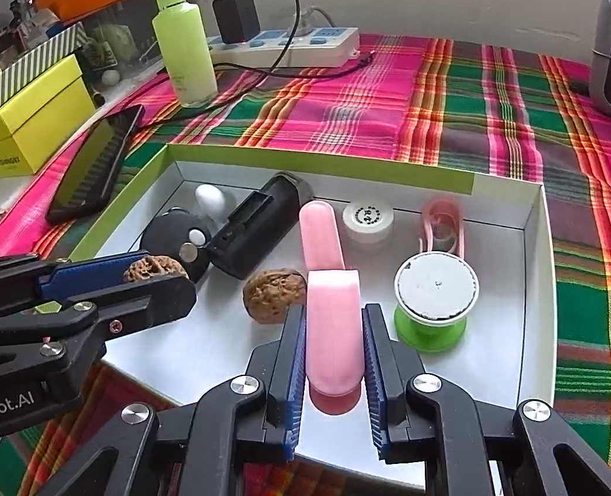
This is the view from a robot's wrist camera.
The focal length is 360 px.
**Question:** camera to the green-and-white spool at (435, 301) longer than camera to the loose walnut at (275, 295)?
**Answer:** no

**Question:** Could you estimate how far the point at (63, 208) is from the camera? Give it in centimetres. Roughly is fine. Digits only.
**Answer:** 27

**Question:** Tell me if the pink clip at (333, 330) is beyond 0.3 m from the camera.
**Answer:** no

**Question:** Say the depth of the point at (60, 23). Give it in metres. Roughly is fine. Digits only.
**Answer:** 0.42

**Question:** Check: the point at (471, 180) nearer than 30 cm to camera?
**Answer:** yes

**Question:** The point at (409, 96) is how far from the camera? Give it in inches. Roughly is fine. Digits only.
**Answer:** 12

